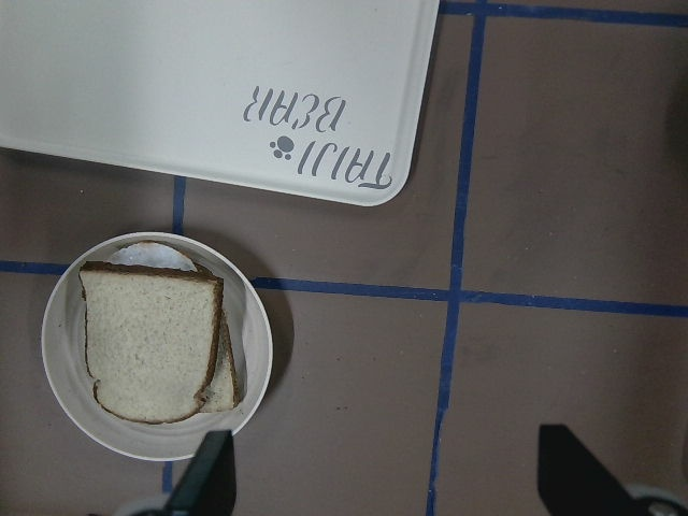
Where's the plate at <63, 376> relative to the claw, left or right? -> Left.
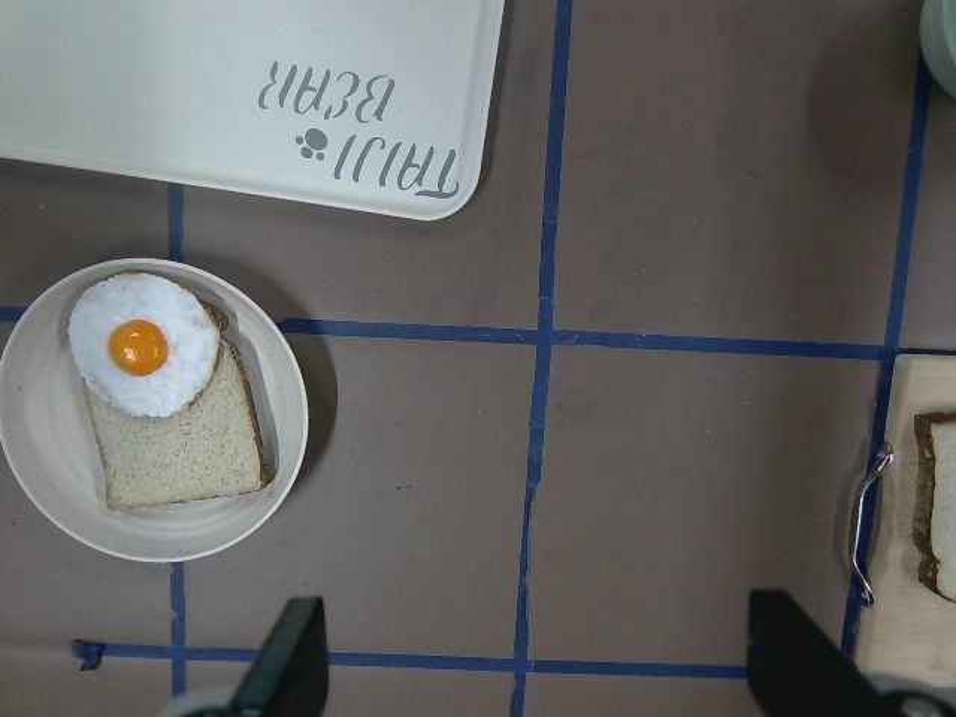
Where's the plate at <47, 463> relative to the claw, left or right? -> Left.
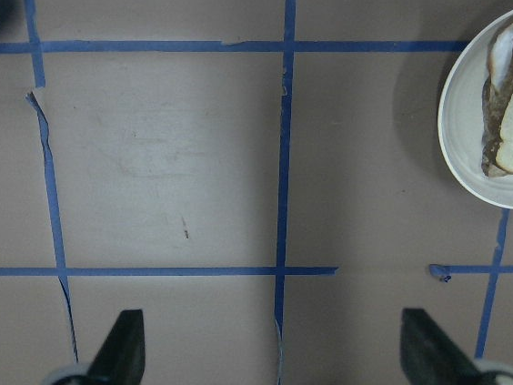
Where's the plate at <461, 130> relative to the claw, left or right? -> Right.
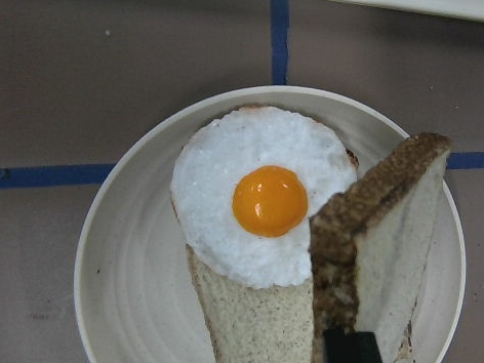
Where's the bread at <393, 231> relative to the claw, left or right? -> Right.
